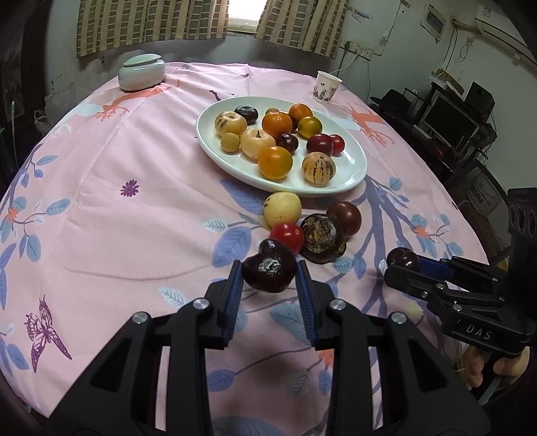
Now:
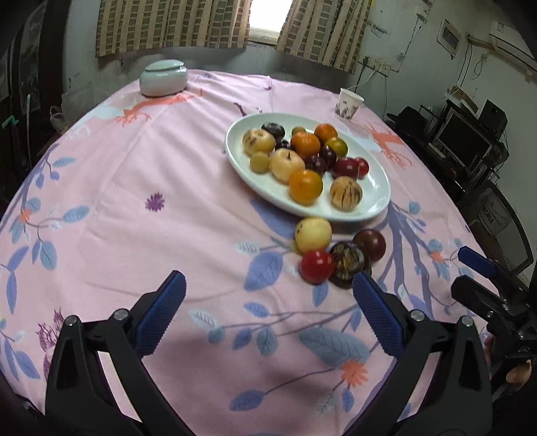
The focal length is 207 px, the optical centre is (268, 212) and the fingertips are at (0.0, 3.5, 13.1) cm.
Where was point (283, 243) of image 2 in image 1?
[251, 219]
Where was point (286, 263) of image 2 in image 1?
[254, 238]
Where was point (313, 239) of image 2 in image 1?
[281, 212]
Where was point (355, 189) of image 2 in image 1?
[327, 163]
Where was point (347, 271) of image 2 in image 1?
[318, 244]
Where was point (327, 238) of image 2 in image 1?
[295, 210]
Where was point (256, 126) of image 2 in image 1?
[229, 110]
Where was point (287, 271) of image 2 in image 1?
[256, 245]
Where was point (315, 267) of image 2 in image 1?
[283, 240]
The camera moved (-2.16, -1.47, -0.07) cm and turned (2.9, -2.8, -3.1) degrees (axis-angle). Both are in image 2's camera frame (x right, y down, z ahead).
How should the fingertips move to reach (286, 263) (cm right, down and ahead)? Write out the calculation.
In image 1: (254, 238)
Lens distortion: small
With the camera's turn undone = (254, 238) rotated by (-2.9, 2.8, 3.1) degrees = (262, 248)
Shift in x = 262 - 286 = -24 px
Pixels from centre = 262 - 268 = -6 px
Depth = (focal length × move right - pixels from centre × move ahead) / shift = (207 × (-2.16) - (-6) × (-0.07)) / (-24) = (-447.12 - 0.42) / (-24) = -447.54 / (-24) = 18.6 cm
Right of the camera = (x - centre x) × depth / focal length = (286 - 268) × 18.6 / 207 = 1.6 cm
Down from the camera = (y - centre y) × depth / focal length = (263 - 212) × 18.6 / 207 = 4.6 cm
Offset = (right, down, depth) - fingertips = (1.6, 4.6, 18.6) - (0.0, 3.5, 13.1) = (1.6, 1.1, 5.5) cm
Would closing now pinch that exact spot? no
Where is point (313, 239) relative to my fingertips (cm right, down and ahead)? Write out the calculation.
In image 1: (281, 212)
Lens distortion: too large to triangulate
Depth ≈ 18.4 cm
Right of the camera = (x - centre x) × depth / focal length = (313 - 268) × 18.4 / 207 = 4.0 cm
Down from the camera = (y - centre y) × depth / focal length = (239 - 212) × 18.4 / 207 = 2.4 cm
Offset = (right, down, depth) - fingertips = (4.0, 2.4, 18.4) - (0.0, 3.5, 13.1) = (4.0, -1.1, 5.3) cm
Would closing now pinch that exact spot? no
